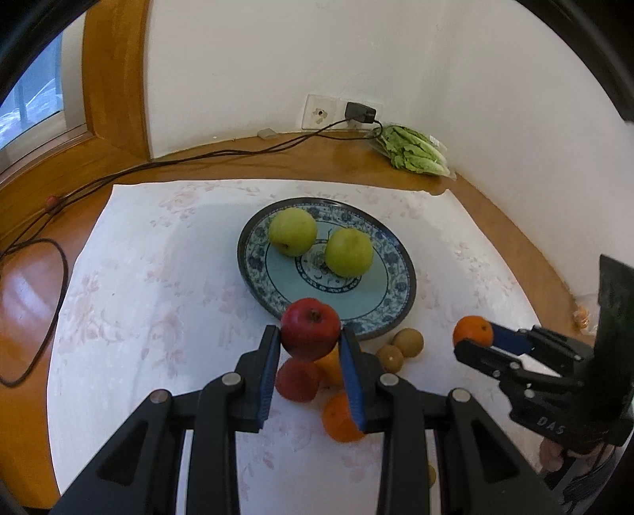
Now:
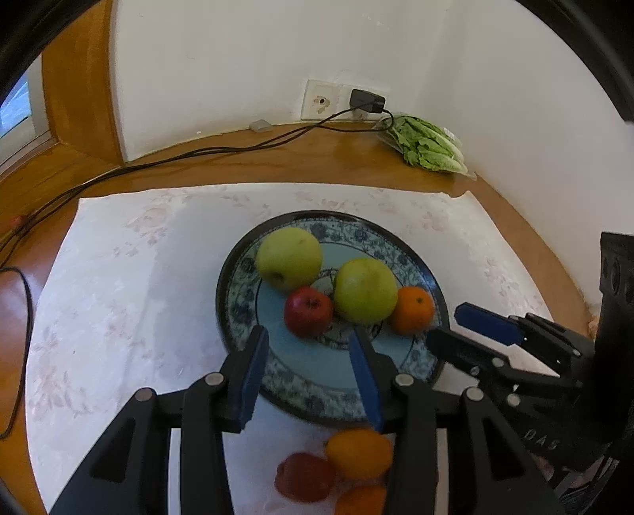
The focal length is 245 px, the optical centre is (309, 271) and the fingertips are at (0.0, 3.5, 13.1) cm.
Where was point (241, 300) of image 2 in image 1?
[255, 254]
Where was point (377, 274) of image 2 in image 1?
[357, 239]
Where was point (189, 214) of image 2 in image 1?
[212, 199]
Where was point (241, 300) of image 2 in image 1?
[255, 255]
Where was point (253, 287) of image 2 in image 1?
[264, 247]
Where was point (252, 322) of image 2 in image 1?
[262, 269]
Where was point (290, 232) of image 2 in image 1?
[293, 213]
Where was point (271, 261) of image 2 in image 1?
[280, 235]
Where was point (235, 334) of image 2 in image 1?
[251, 274]
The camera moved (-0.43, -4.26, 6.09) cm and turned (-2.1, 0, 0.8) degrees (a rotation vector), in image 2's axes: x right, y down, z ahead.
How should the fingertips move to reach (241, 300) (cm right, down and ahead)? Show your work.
Match in image 1: (255, 254)
Lens distortion: small
With the camera's turn undone = (255, 254) rotated by (2.1, 0, -0.8) degrees = (255, 246)
Disparity in y = 246 − 300 = -54 px
Pixels from centre = 246 − 271 = -25 px
Depth = (focal length × move down − pixels from centre × move ahead) / disparity = (245 × (-4.26) − (-25) × 6.09) / (-54) = (-1043.7 − (-152.25)) / (-54) = -891.45 / (-54) = 16.5 cm
Right of the camera ≈ -4.7 cm
Down from the camera ≈ 2.0 cm
Offset = (right, down, depth) − fingertips = (-4.7, 2.0, 16.5) − (0.0, 3.5, 13.1) = (-4.7, -1.5, 3.4) cm
Would the fingertips close on that exact spot? no
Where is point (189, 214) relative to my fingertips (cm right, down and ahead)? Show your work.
Match in image 1: (212, 199)
Lens distortion: too large to triangulate
Estimated depth ≈ 21.3 cm
Right of the camera ≈ -11.7 cm
Down from the camera ≈ -5.6 cm
Offset = (right, down, depth) − fingertips = (-11.7, -5.6, 21.3) − (0.0, 3.5, 13.1) = (-11.7, -9.1, 8.2) cm
Would the fingertips close on that exact spot? no
